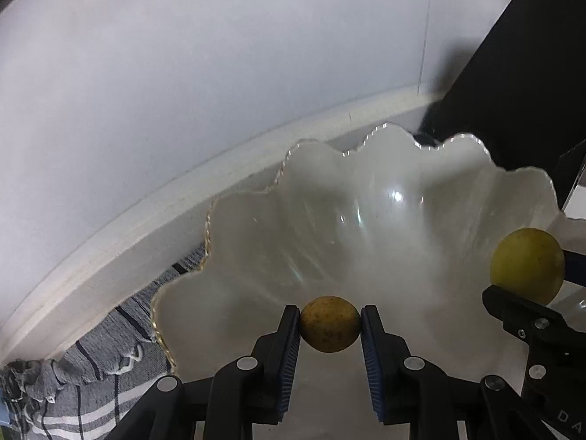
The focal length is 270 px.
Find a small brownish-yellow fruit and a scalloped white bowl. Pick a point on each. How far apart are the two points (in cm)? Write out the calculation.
Small brownish-yellow fruit: pixel (330, 324), depth ≈ 10.8 cm
Scalloped white bowl: pixel (377, 192), depth ≈ 18.4 cm
Offset across the image ≈ 7.7 cm
Depth offset = 18.4 - 10.8 = 7.6 cm
Straight-line distance = √(offset across the image² + depth offset²) = √(7.7² + 7.6²) = 10.8 cm
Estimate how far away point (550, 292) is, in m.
0.111
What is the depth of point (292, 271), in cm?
16.8
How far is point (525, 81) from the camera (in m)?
0.131
